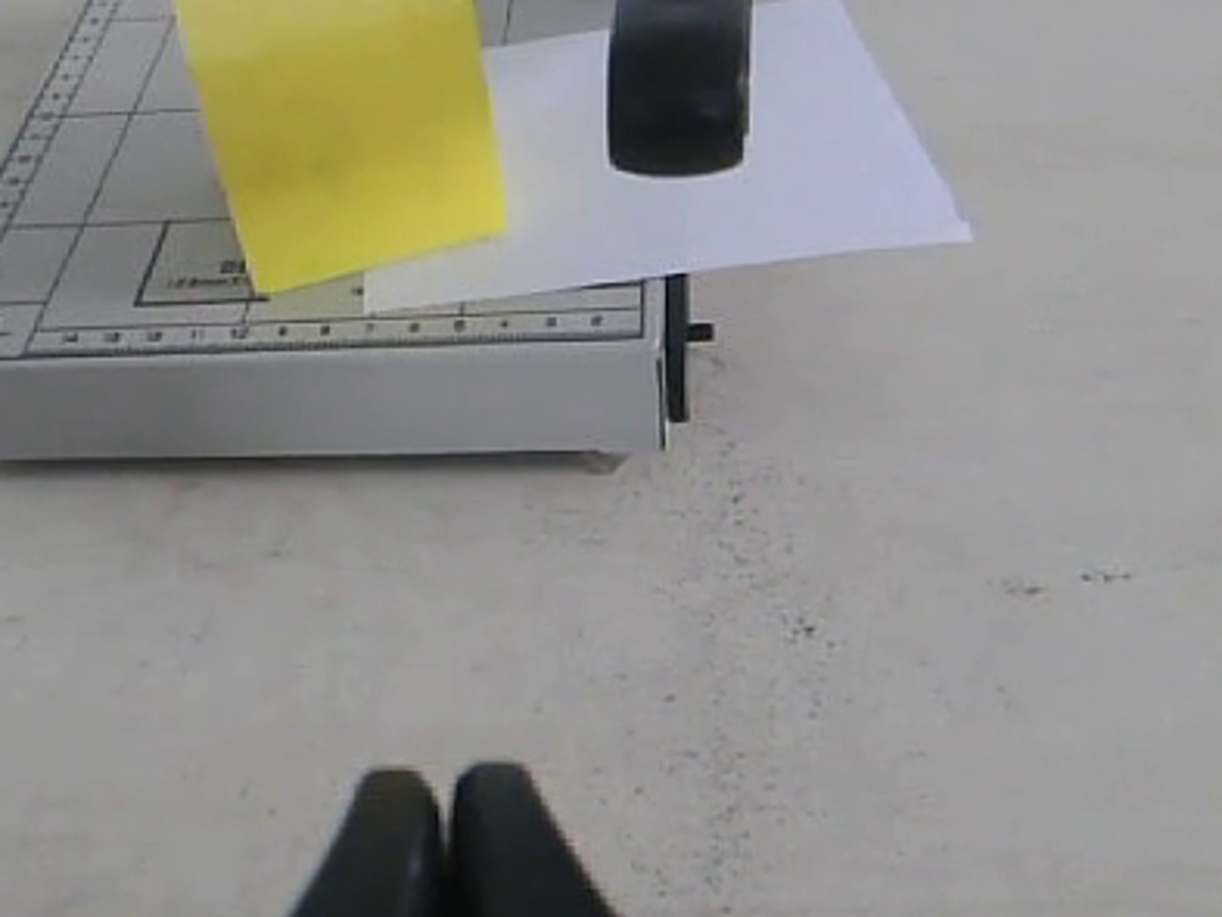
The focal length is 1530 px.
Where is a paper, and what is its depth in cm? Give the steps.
Location: (328, 17)
Opposite edges: (202, 121), (480, 52)
Span in the image = √((480 − 202)² + (121 − 52)²) = 286 px
Actual span ≈ 6.0 cm
Depth = focal length × actual span ÷ span in the image = 1530 × 6.0 ÷ 286 = 32.1 cm
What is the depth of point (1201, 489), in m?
0.322
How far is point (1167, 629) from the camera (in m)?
0.299
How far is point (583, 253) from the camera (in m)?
0.345
